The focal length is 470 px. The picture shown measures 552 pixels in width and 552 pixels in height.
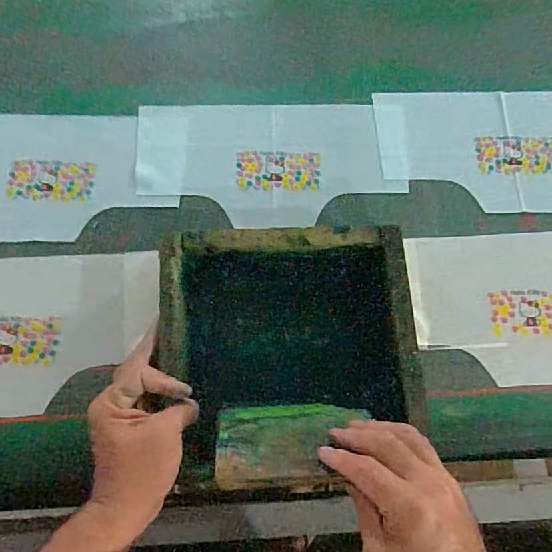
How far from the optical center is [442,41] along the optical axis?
2.870 feet

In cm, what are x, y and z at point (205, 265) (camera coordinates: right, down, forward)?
(-7.3, -1.1, 48.1)

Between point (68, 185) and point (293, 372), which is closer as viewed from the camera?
point (293, 372)

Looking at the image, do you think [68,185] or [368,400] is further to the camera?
[68,185]

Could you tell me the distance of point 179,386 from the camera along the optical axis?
0.414m

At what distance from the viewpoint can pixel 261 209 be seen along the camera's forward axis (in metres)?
0.546

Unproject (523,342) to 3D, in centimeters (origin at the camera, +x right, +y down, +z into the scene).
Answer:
(26.7, 7.1, 50.2)

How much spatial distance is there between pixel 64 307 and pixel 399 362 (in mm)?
360

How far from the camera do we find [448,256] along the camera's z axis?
1.737 feet

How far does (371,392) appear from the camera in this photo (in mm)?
460

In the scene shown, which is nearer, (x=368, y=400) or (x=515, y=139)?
(x=368, y=400)

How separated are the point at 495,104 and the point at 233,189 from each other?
35.4cm

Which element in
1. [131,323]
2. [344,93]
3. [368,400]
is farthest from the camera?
[344,93]

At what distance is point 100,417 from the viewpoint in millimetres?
393

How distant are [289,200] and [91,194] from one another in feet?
0.768

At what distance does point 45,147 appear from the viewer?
562mm

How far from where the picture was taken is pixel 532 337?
50.5cm

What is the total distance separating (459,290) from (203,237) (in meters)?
0.289

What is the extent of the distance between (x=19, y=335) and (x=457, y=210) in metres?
0.510

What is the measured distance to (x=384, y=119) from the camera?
585mm

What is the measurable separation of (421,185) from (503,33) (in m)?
0.533

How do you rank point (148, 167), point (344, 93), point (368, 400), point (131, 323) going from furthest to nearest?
1. point (344, 93)
2. point (148, 167)
3. point (131, 323)
4. point (368, 400)

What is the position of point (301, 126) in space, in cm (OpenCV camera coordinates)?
(3.2, -18.8, 58.6)
